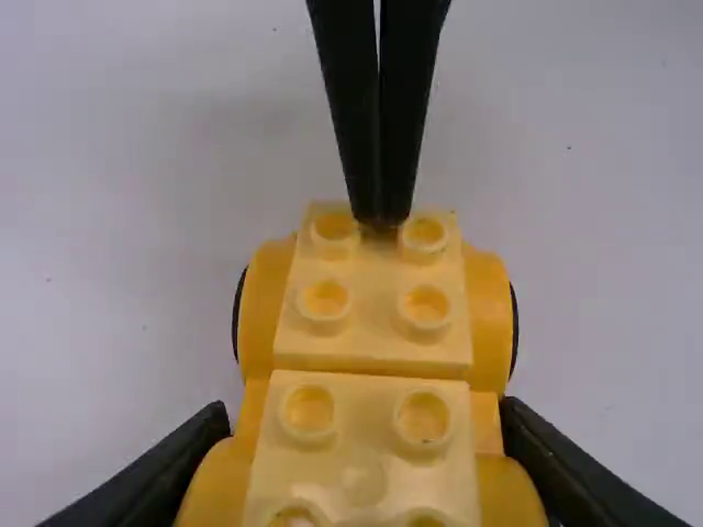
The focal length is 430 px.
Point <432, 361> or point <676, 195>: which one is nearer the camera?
point <432, 361>
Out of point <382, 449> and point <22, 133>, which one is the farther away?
point <22, 133>
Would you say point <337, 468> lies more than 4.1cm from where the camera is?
Yes.
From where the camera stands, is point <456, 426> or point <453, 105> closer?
point <456, 426>
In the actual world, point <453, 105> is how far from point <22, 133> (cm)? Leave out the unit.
17.4
